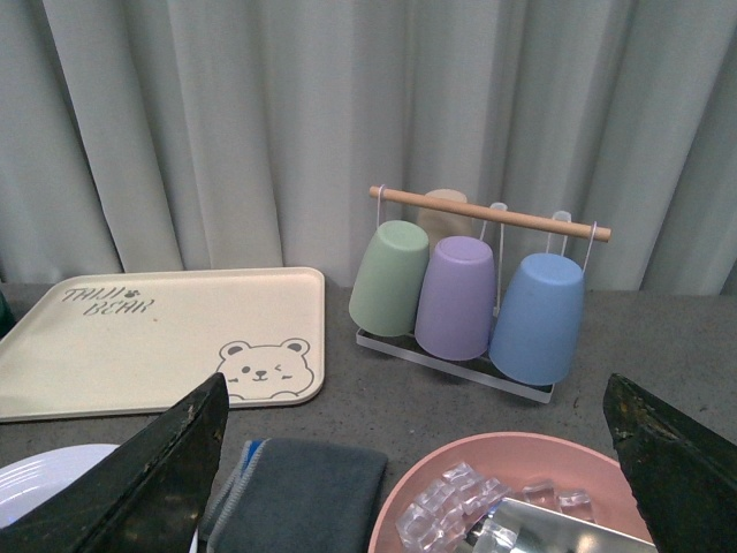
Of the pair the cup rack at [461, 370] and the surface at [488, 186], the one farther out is the surface at [488, 186].
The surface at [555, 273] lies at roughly 0.41 m from the camera.
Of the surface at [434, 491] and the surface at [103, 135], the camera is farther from the surface at [103, 135].
